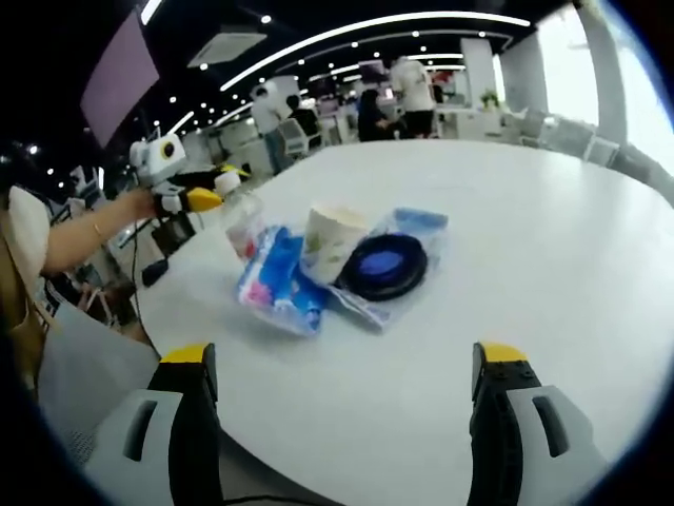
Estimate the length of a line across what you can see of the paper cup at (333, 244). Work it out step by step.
True size ~ 5.9 cm
Opposite edges: (306, 225), (349, 256)
Size in pixels = sqrt((349 - 306)**2 + (256 - 225)**2) = 53 px
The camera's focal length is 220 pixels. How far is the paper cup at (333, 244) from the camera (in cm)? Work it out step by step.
Depth = focal length * true size / size in pixels = 220 * 5.9 / 53 = 24.5 cm
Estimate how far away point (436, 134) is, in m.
2.23
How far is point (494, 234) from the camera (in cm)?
30.1
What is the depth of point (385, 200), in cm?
46.9
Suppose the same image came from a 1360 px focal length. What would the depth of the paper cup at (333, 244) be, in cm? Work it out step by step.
Depth = focal length * true size / size in pixels = 1360 * 5.9 / 53 = 151.4 cm
